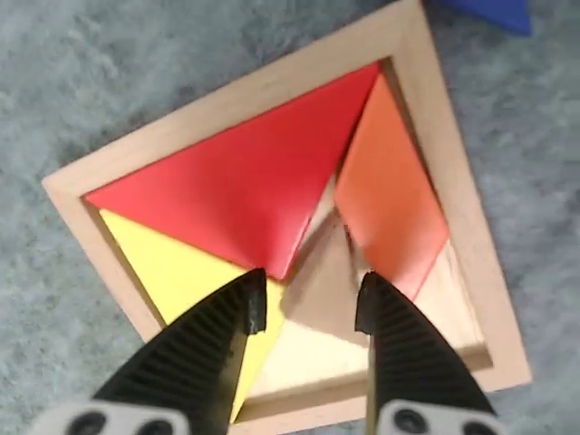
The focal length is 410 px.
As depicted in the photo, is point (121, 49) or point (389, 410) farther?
point (121, 49)

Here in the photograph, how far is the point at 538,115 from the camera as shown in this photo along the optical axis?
10.6cm

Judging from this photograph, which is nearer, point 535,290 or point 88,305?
point 535,290

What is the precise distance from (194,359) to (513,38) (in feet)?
0.350

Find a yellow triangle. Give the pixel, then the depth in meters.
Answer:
(177, 273), 0.139 meters

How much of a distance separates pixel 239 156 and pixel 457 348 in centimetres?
9.6

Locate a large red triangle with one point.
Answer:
[240, 200]

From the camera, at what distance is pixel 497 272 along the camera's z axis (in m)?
0.119

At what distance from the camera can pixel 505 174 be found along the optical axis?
0.374ft

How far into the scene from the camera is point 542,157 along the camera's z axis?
110mm

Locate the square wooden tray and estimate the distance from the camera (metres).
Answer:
[453, 181], 0.110 metres

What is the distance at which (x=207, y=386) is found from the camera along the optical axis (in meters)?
0.084

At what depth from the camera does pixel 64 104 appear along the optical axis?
0.130 meters

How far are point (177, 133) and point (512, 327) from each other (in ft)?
0.378

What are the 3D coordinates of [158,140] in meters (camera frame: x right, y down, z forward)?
(-0.041, -0.023, 0.120)

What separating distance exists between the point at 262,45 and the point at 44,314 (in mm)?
142

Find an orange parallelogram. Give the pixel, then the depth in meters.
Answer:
(390, 204), 0.113 meters

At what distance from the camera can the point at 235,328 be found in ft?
0.335

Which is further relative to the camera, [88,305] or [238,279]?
[88,305]

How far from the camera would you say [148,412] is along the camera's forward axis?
0.073m

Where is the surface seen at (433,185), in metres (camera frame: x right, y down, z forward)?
(0.037, -0.009, 0.111)
